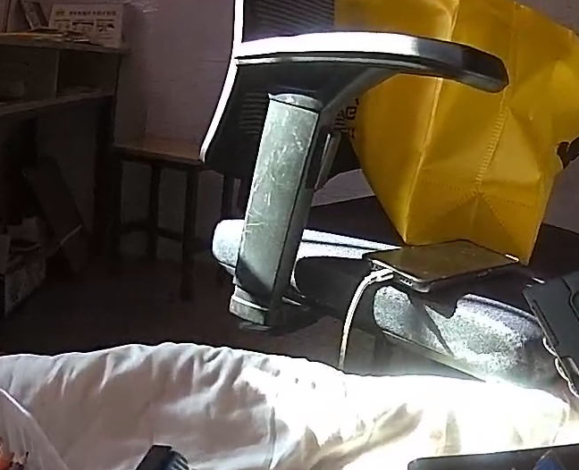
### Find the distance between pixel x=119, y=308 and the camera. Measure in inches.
59.6 in.

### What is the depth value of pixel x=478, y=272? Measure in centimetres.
48.4 cm.

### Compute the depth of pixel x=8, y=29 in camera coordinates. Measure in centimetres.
152.5 cm.

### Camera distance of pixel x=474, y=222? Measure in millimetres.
587 mm.

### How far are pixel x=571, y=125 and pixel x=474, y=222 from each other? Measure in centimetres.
23.9 cm.

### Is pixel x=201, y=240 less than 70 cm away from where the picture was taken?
No.

